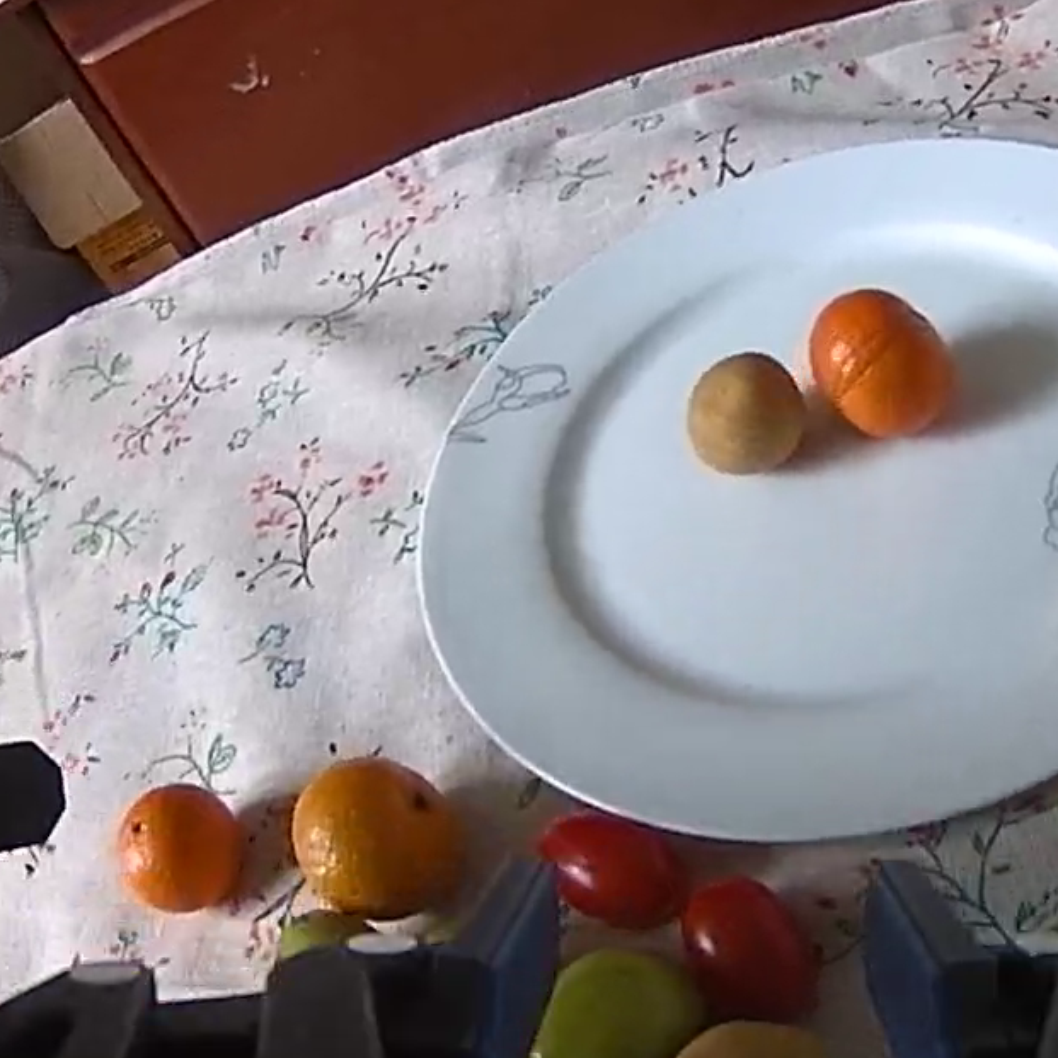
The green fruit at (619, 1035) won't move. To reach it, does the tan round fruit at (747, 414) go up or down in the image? Down
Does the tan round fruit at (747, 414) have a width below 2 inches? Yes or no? Yes
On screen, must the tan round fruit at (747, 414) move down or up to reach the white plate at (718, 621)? Down
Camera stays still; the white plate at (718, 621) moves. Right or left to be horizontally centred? Left
